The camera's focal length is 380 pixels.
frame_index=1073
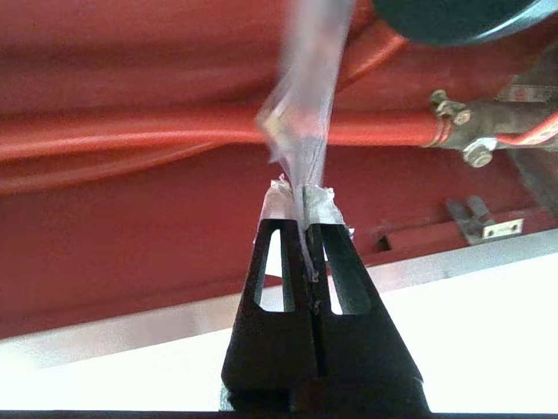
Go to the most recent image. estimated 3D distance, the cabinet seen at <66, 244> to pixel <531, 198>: 0.42 m.
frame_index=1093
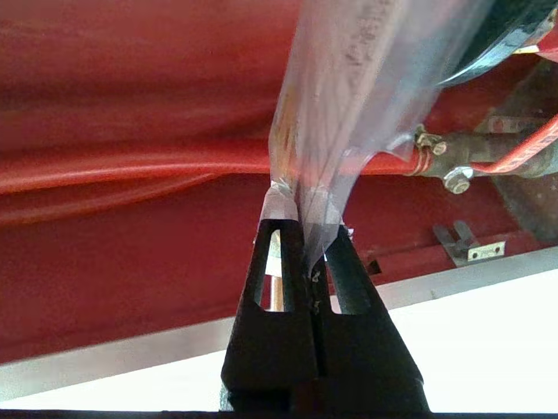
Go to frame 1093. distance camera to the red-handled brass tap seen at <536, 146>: 0.23 m.
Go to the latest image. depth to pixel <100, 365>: 0.22 m.
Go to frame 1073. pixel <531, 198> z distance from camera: 0.38 m.
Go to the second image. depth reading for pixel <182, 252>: 0.29 m.
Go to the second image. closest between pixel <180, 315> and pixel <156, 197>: Pixel <180, 315>.
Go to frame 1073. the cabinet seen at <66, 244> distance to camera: 0.24 m.
